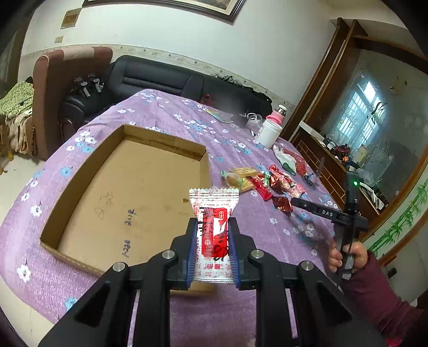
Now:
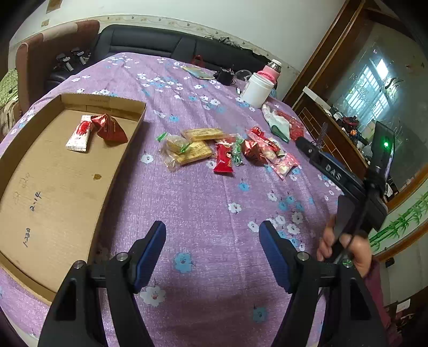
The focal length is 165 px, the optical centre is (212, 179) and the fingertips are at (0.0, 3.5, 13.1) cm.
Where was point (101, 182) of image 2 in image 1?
[189, 204]
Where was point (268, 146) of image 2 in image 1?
[284, 179]
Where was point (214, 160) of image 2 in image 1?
[255, 190]
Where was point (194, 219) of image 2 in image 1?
[253, 228]
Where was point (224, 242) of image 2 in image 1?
[273, 241]
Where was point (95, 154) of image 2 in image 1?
[176, 183]
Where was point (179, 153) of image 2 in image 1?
[237, 186]
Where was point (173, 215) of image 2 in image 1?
[241, 227]
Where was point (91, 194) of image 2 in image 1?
[185, 213]
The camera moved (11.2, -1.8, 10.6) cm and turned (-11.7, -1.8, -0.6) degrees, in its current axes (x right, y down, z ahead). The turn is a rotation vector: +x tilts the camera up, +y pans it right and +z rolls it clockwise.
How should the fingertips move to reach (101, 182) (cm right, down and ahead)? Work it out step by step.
In image 1: (189, 204)
Lens distortion: too large to triangulate
Depth: about 17.5 cm
Right of the camera: about -14.1 cm
Down from the camera: about 0.4 cm
From the fingertips = (right, down, depth) - fingertips = (-14.1, 0.4, 17.5) - (0.0, 3.5, 13.1) = (-14.1, -3.1, 4.4) cm
Between the fingers? no
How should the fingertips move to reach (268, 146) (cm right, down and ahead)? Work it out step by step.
In image 1: (284, 179)
Lens distortion: too large to triangulate
Depth: about 33.7 cm
Right of the camera: about 12.0 cm
Down from the camera: about -7.1 cm
From the fingertips = (right, down, depth) - fingertips = (12.0, -7.1, 33.7) - (0.0, 3.5, 13.1) = (12.0, -10.6, 20.6) cm
Between the fingers? no
